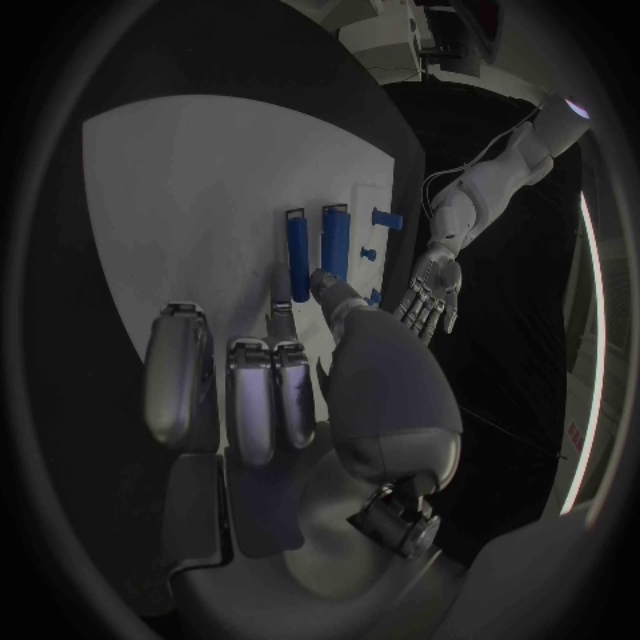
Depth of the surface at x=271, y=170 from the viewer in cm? approx. 11.4 cm
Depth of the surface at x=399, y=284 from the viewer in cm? approx. 53.2 cm
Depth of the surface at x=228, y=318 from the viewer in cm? approx. 12.3 cm
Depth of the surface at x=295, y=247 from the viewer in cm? approx. 13.0 cm
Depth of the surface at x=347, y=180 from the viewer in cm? approx. 18.4 cm
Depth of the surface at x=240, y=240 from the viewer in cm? approx. 11.4 cm
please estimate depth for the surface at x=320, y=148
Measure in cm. approx. 14.1 cm
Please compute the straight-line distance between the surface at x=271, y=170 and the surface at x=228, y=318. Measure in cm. approx. 9.4 cm
